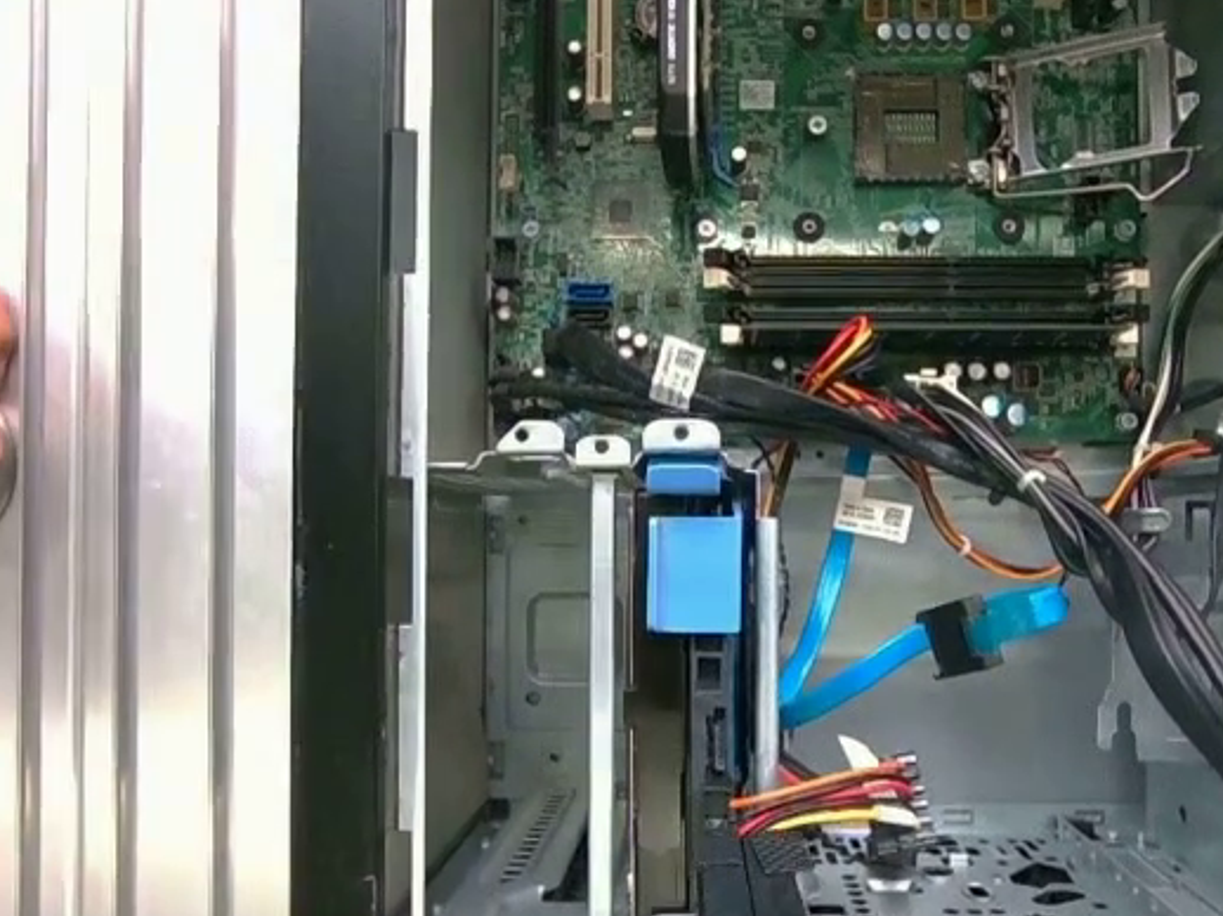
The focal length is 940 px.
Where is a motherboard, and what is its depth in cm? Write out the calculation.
Location: (749, 126)
Opposite edges: (497, 185), (1113, 190)
Apparent size = √((1113 − 497)² + (190 − 185)²) = 616 px
Real size ≈ 22.7 cm
Depth = focal length × real size / apparent size = 940 × 22.7 / 616 = 34.6 cm
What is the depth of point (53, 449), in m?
0.380
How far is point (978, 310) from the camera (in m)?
0.340
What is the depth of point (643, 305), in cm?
35.4
